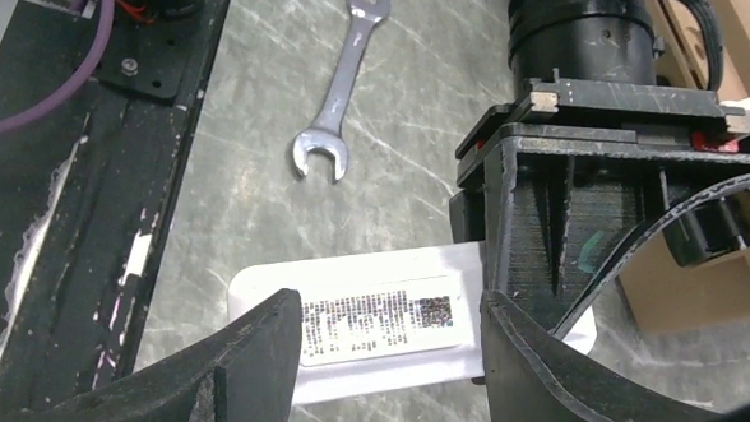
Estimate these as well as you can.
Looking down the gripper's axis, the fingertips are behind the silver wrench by 274 mm.
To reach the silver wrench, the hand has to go left.
